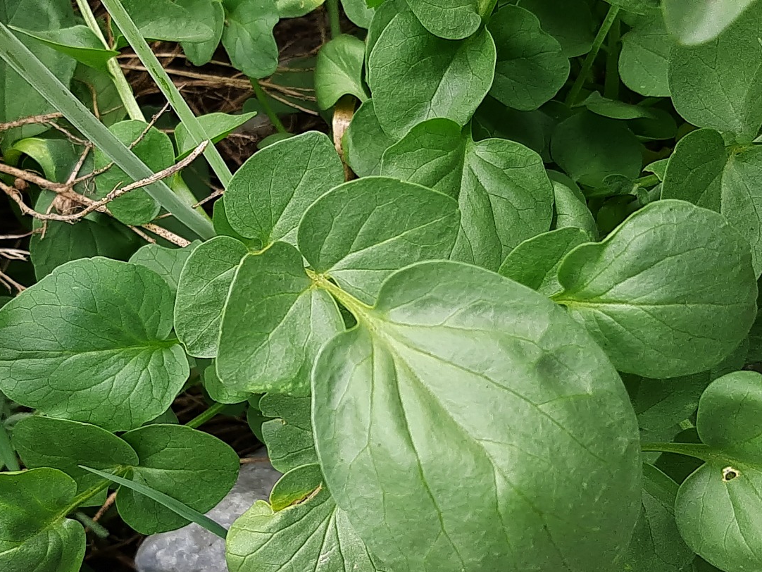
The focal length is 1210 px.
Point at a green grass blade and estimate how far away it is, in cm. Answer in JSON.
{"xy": [163, 501], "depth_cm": 29.0}
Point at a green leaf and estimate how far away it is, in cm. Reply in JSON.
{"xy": [475, 448], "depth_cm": 21.8}
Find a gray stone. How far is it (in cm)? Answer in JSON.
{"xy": [201, 544], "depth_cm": 36.0}
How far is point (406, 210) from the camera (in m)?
0.243
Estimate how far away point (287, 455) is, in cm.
30.1
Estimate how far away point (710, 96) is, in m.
0.281
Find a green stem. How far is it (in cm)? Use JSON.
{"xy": [591, 56], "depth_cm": 32.1}
